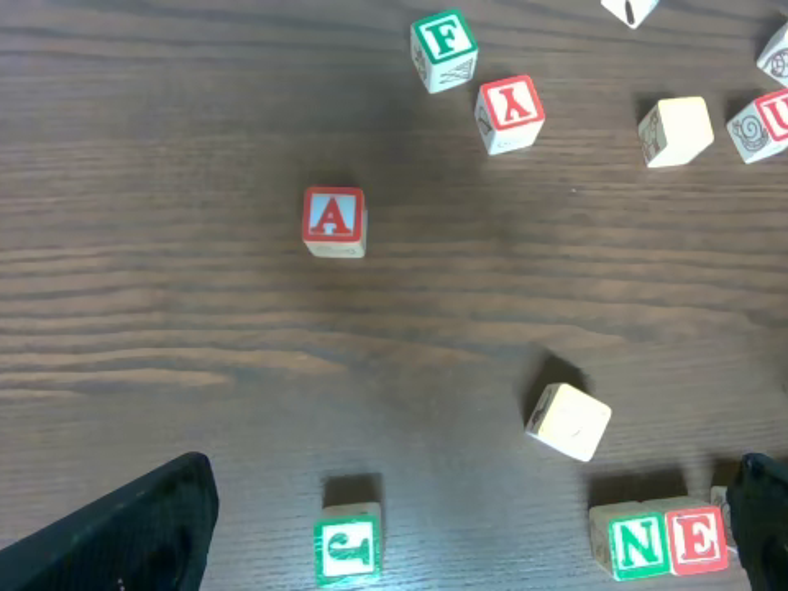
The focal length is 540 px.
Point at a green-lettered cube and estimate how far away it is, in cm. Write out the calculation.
Pixel: (350, 522)
Edge pixels: (316, 547), (381, 543)
Size in the image = sqrt((381 - 316)**2 + (547 - 543)**2) = 65 px
True size ~ 3.0 cm
Depth = focal length * true size / size in the image = 540 * 3.0 / 65 = 24.9 cm
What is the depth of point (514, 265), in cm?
31.5
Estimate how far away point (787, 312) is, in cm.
32.8
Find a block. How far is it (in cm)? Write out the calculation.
Pixel: (568, 421)
Edge pixels: (537, 403), (599, 437)
Size in the image = sqrt((599 - 537)**2 + (437 - 403)**2) = 71 px
True size ~ 3.5 cm
Depth = focal length * true size / size in the image = 540 * 3.5 / 71 = 26.6 cm
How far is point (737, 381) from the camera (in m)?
0.316
